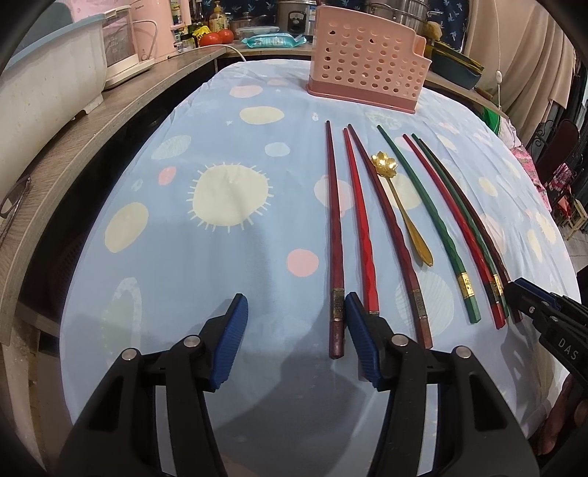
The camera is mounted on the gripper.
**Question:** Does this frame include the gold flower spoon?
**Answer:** Yes

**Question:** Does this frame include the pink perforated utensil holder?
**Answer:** Yes

